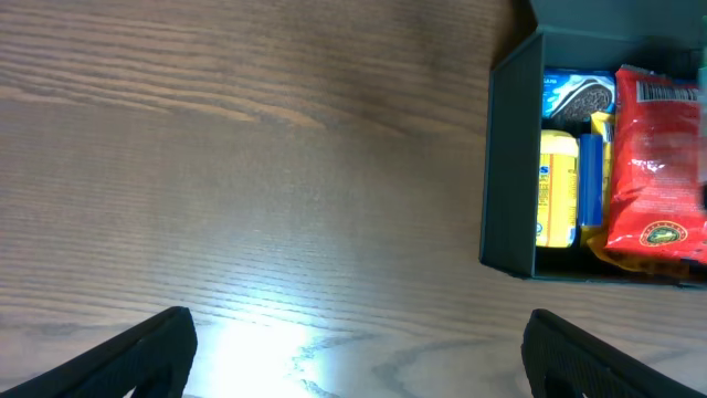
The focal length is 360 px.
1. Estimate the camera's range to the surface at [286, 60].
Approx. 0.326 m
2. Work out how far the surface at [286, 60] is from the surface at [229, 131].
Approx. 0.083 m
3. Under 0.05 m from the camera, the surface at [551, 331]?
No
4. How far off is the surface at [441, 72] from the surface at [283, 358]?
Approx. 0.299 m
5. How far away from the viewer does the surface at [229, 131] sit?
Approx. 0.321 m
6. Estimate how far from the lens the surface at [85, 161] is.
Approx. 0.311 m
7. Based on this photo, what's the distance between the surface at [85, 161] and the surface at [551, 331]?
Approx. 0.369 m
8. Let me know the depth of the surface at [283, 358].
Approx. 0.318 m
